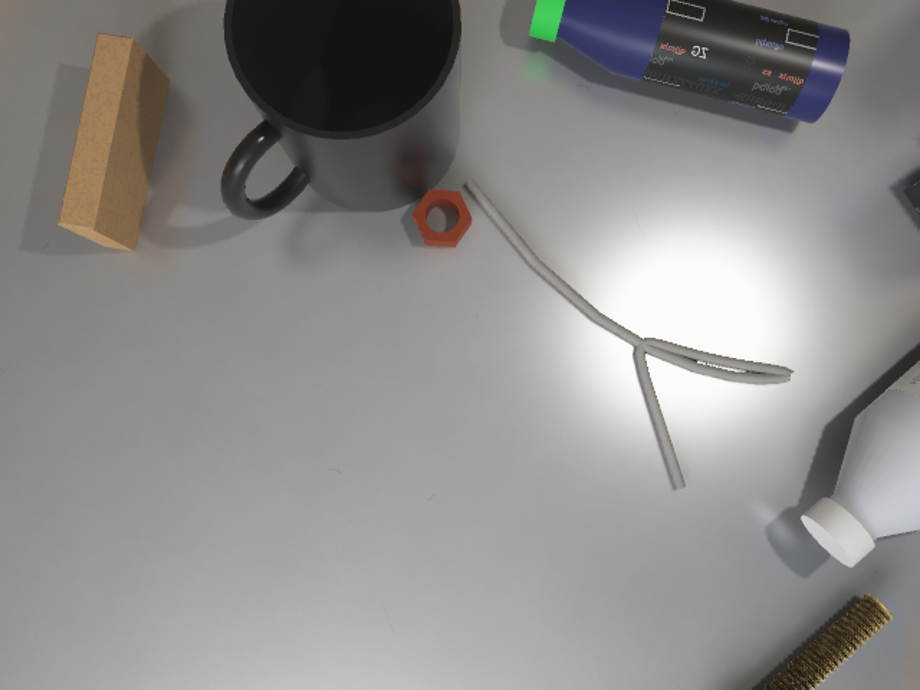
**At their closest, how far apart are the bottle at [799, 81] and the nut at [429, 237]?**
~8 centimetres

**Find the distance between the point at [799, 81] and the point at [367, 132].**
~21 centimetres

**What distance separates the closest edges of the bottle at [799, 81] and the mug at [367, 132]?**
~4 centimetres

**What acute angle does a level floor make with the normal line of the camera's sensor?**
~85 deg

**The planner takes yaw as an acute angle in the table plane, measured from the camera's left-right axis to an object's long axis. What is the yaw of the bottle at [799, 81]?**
~15 deg

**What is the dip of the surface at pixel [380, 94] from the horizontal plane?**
~0 deg

